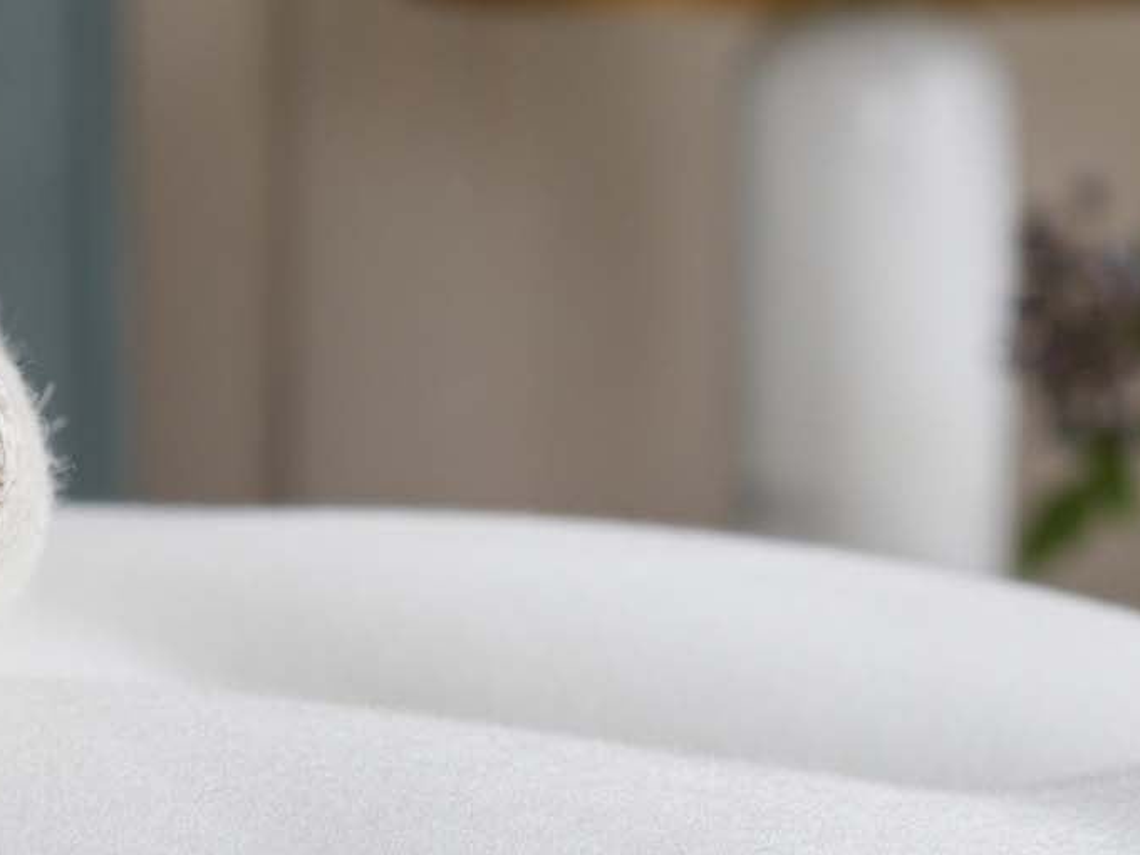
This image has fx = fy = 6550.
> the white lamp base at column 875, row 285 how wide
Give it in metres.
0.093 m
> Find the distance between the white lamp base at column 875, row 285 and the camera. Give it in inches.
90.8 in
